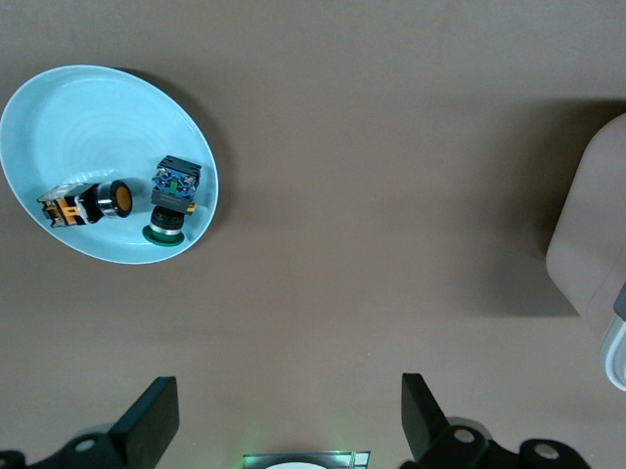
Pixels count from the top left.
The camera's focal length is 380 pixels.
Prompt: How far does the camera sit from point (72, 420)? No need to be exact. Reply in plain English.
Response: Seen from the camera, point (72, 420) lies at a depth of 52 centimeters.

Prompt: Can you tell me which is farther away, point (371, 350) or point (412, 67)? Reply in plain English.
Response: Of point (371, 350) and point (412, 67), the more distant from the viewpoint is point (371, 350).

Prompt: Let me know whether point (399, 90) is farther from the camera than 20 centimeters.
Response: Yes.

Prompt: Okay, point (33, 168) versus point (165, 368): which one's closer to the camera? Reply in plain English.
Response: In this photo, of point (33, 168) and point (165, 368), the one closer to the camera is point (33, 168).

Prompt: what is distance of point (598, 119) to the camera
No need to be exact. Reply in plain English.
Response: Point (598, 119) appears at a camera distance of 35 centimeters.

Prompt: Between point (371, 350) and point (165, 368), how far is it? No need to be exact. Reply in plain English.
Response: The estimated distance from point (371, 350) to point (165, 368) is 26 centimeters.

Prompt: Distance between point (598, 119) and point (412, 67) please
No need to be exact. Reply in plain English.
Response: Point (412, 67) lies at a distance from point (598, 119) of about 18 centimeters.

